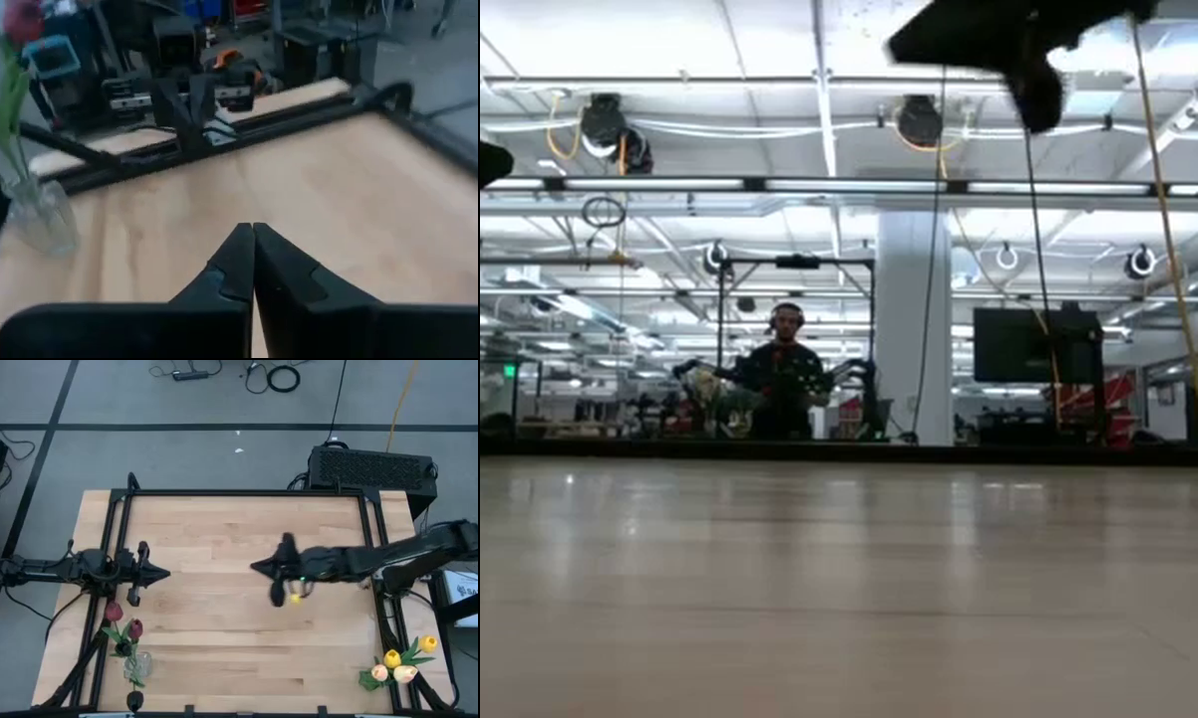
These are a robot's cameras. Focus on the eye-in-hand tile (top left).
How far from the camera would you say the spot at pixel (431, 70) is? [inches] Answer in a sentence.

Looking through the camera, the spot at pixel (431, 70) is about 105.8 inches away.

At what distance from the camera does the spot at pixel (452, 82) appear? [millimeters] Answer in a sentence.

In camera coordinates, the spot at pixel (452, 82) has a depth of 2504 millimeters.

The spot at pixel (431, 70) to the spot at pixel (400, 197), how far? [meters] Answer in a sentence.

The distance separating the spot at pixel (431, 70) and the spot at pixel (400, 197) is roughly 2.745 meters.

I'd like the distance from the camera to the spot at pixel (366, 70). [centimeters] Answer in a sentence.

The spot at pixel (366, 70) is at a depth of 222.0 centimeters.

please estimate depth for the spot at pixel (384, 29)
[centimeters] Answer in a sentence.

Looking through the camera, the spot at pixel (384, 29) is about 351.1 centimeters away.

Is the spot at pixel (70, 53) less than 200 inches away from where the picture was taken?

Yep.

